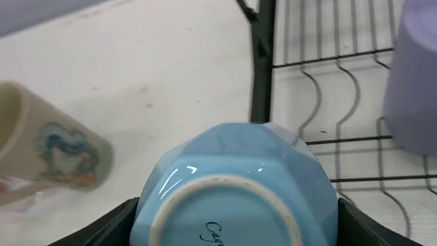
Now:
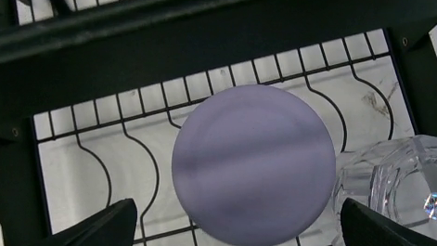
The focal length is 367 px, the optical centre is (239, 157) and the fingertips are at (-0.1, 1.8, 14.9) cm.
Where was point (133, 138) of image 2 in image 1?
[344, 70]
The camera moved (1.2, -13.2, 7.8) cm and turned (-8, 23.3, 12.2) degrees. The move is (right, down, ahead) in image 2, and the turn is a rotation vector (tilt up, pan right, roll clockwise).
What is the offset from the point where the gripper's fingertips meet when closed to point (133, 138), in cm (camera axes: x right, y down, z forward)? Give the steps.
Same point in image 1: (344, 70)
Lens distortion: small
With the camera's turn undone = (344, 70) rotated by (8, -23.3, -12.2) degrees = (167, 11)
Parallax in y = 11 − 138 = -127 px
Pixels from centre = 11 − 157 = -146 px
Depth = (focal length × move down − pixels from centre × move ahead) / parallax = (367 × (-13.2) − (-146) × 7.8) / (-127) = (-4844.4 − (-1138.8)) / (-127) = -3705.6 / (-127) = 29.2 cm
Right of the camera = (x − centre x) × depth / focal length = (133 − 239) × 29.2 / 367 = -8.4 cm
Down from the camera = (y − centre y) × depth / focal length = (138 − 157) × 29.2 / 367 = -1.5 cm
Offset = (right, down, depth) − fingertips = (-8.4, -1.5, 29.2) − (-0.1, 1.8, 14.9) = (-8.3, -3.3, 14.3) cm
Is that point where the fingertips would close? no
